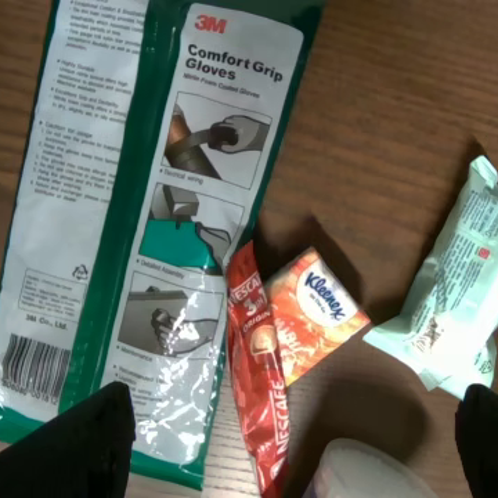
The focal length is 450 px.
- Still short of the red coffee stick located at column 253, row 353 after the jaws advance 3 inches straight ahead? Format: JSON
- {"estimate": true}
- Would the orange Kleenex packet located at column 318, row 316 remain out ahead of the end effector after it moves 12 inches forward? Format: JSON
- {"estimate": false}
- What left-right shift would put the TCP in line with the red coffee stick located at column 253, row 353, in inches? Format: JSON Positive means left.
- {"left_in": 0.8}
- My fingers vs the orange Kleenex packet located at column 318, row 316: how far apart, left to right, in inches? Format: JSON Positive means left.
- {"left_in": -0.6}
